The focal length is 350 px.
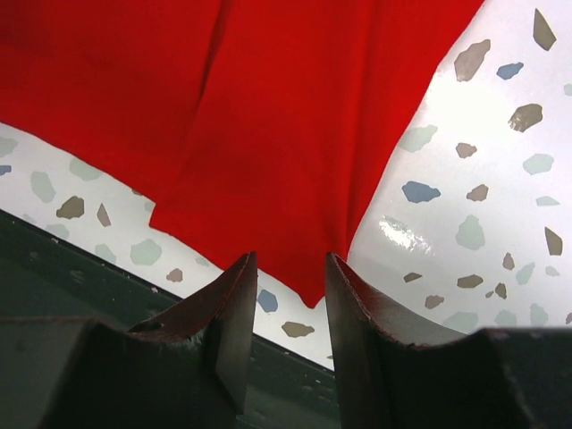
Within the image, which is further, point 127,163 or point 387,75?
point 127,163

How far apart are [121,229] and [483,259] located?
0.21m

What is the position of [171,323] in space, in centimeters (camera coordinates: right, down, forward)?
(-2.6, 2.2, 7.6)

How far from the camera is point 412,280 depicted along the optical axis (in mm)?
200

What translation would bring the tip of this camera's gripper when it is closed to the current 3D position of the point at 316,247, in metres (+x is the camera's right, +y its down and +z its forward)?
(0.014, -0.003, 0.044)

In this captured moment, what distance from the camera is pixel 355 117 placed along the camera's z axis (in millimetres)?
172

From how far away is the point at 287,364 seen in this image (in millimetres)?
222

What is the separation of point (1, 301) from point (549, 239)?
0.33 m

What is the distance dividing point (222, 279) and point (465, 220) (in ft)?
0.46

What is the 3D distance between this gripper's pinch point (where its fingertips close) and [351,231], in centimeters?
5.4

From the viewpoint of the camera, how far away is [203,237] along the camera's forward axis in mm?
197

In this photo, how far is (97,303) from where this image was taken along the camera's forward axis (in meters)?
0.22

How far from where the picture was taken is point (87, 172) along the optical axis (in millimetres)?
198

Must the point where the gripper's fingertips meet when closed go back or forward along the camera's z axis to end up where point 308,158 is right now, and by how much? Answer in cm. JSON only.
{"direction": "forward", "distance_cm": 2.9}

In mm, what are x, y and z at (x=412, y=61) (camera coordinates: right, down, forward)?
(56, -74, 163)

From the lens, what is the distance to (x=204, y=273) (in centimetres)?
21.1

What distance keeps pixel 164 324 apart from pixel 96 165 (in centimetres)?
15.4

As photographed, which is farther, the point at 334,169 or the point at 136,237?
the point at 136,237

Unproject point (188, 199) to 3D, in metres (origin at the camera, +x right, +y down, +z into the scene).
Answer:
(-0.057, -0.011, 0.191)

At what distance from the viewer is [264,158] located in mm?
181

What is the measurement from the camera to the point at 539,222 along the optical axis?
0.18 metres

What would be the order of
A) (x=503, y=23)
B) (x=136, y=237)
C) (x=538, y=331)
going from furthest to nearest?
1. (x=136, y=237)
2. (x=503, y=23)
3. (x=538, y=331)

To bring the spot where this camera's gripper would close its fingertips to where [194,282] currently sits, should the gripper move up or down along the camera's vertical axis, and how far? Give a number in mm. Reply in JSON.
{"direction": "down", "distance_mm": 20}

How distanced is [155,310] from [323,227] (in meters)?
0.12

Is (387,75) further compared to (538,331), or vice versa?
(387,75)

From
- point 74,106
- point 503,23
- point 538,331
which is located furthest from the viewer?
point 74,106

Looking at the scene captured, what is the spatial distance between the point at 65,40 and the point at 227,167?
102mm
